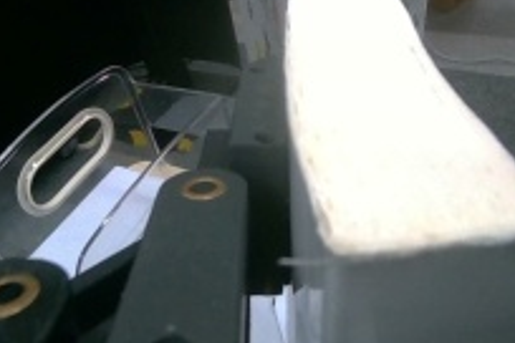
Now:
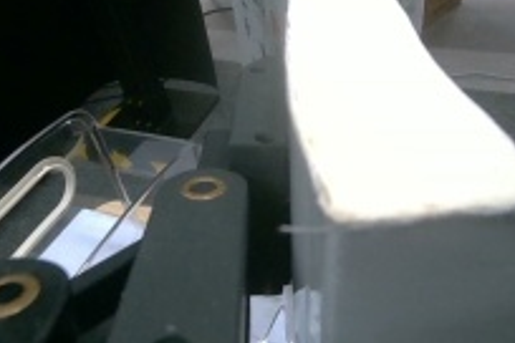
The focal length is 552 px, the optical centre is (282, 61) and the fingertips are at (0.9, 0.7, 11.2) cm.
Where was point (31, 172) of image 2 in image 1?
[72, 121]
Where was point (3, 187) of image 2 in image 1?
[48, 133]
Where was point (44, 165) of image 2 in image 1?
[84, 114]
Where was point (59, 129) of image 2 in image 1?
[96, 84]
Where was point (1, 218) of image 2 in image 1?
[48, 158]
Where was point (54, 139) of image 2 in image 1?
[91, 93]
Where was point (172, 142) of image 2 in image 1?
[206, 96]
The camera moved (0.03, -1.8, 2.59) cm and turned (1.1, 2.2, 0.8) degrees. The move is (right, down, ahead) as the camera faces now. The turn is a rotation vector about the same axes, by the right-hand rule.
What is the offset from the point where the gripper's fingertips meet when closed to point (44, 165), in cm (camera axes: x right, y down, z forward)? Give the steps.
Same point in image 1: (84, 114)
Lens distortion: small
With the camera's turn undone = (84, 114) rotated by (-1.1, -2.2, -0.8) degrees = (60, 129)
Disparity in y = 129 − 165 = -36 px
Pixels from centre = 129 − 61 = 68 px
Depth = (focal length × move down − pixels from centre × move ahead) / disparity = (552 × (-1.8) − 68 × 2.59) / (-36) = (-993.6 − 176.12) / (-36) = -1169.72 / (-36) = 32.5 cm
Right of the camera = (x − centre x) × depth / focal length = (44 − 282) × 32.5 / 552 = -14.0 cm
Down from the camera = (y − centre y) × depth / focal length = (165 − 61) × 32.5 / 552 = 6.1 cm
From the fingertips = (right, down, depth) − fingertips = (-14.0, 6.1, 32.5) − (0.9, 0.7, 11.2) = (-14.9, 5.4, 21.3) cm
Between the fingers? no
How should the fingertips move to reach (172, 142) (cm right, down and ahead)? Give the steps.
Same point in image 1: (206, 96)
Lens distortion: small
With the camera's turn undone = (206, 96) rotated by (-1.1, -2.2, -0.8) degrees = (185, 108)
Disparity in y = 108 − 142 = -34 px
Pixels from centre = 108 − 61 = 47 px
Depth = (focal length × move down − pixels from centre × move ahead) / disparity = (552 × (-1.8) − 47 × 2.59) / (-34) = (-993.6 − 121.73) / (-34) = -1115.33 / (-34) = 32.8 cm
Right of the camera = (x − centre x) × depth / focal length = (172 − 282) × 32.8 / 552 = -6.5 cm
Down from the camera = (y − centre y) × depth / focal length = (142 − 61) × 32.8 / 552 = 4.8 cm
From the fingertips = (right, down, depth) − fingertips = (-6.5, 4.8, 32.8) − (0.9, 0.7, 11.2) = (-7.4, 4.1, 21.6) cm
Between the fingers? no
